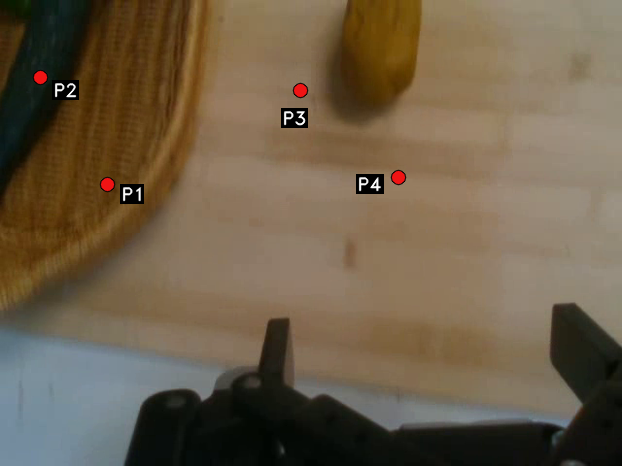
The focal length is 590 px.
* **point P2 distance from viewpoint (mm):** 405
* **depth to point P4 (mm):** 412
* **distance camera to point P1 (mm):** 424
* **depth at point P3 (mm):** 428
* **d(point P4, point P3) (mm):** 96
